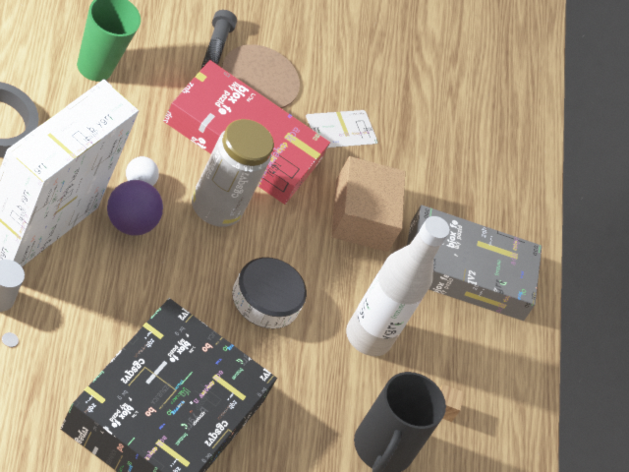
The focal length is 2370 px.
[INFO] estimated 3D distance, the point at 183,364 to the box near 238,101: 0.42 meters
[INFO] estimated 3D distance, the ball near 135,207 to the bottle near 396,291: 0.32 meters
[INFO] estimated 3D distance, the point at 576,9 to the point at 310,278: 1.68 meters
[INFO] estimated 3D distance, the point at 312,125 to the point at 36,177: 0.53 meters
